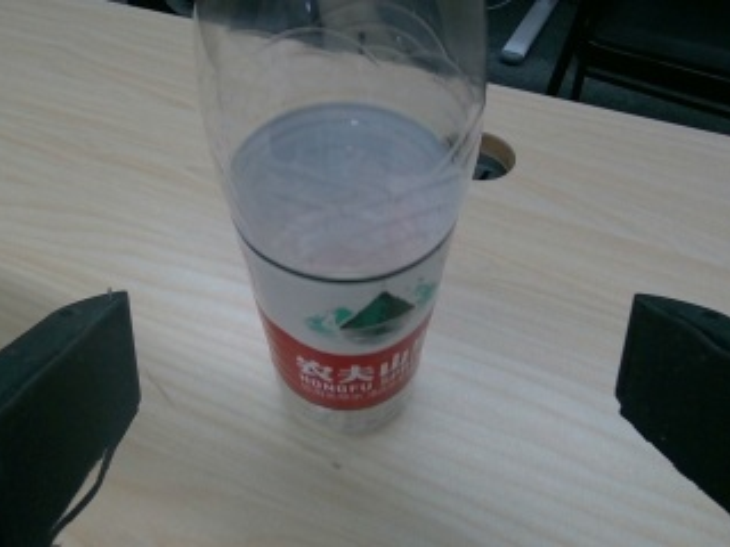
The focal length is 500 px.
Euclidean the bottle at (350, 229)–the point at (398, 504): 14.0 cm
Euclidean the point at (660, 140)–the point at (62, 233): 38.8 cm
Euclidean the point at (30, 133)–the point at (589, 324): 38.5 cm
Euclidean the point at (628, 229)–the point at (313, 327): 23.2 cm
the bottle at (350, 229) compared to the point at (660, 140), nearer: the bottle at (350, 229)
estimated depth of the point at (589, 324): 25.4 cm
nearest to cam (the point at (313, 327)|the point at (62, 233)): the point at (313, 327)
